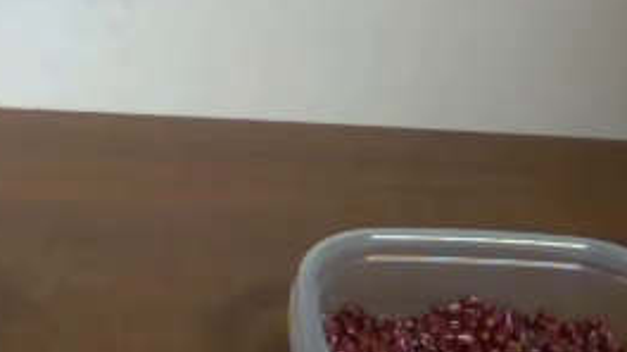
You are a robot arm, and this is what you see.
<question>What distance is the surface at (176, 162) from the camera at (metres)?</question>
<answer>0.553 m.</answer>
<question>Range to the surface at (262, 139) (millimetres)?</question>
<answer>600 mm.</answer>
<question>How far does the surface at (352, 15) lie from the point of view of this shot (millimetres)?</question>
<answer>599 mm.</answer>
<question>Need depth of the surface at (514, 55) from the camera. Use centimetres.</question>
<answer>62.4 cm.</answer>
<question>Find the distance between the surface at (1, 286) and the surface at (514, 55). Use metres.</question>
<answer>0.421 m.</answer>
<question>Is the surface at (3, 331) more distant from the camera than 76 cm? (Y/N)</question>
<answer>N.</answer>
